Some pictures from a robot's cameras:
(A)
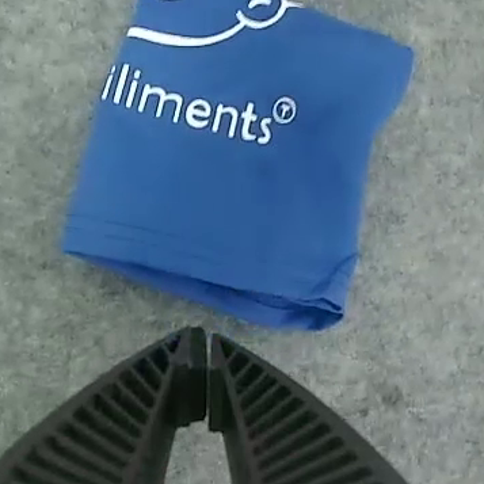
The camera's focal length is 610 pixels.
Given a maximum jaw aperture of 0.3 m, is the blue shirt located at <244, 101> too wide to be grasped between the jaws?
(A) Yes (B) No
(B) No
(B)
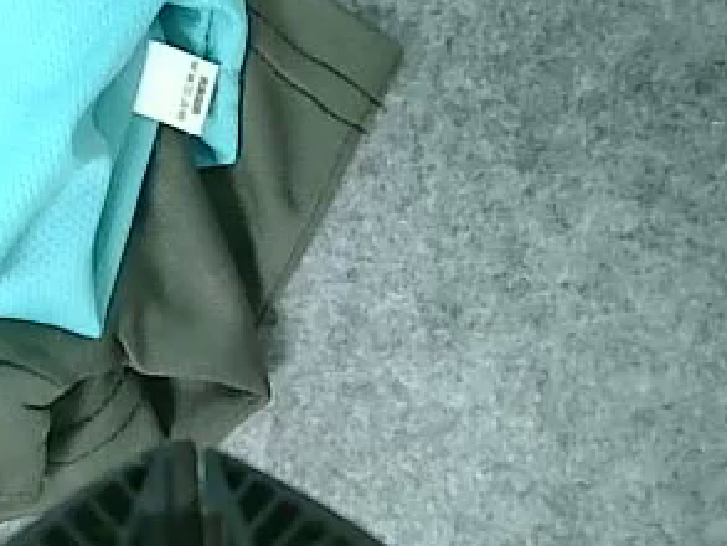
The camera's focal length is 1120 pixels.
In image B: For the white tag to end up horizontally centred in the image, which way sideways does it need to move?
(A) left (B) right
(B) right
